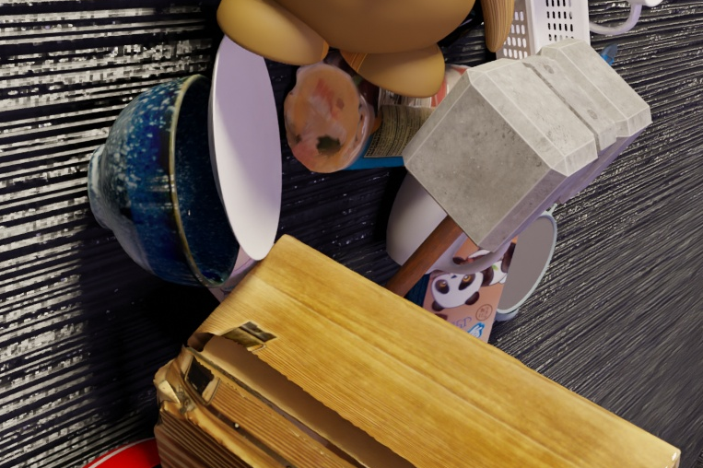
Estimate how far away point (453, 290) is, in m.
0.785
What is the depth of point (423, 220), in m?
0.661
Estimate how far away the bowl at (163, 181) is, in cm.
45.5
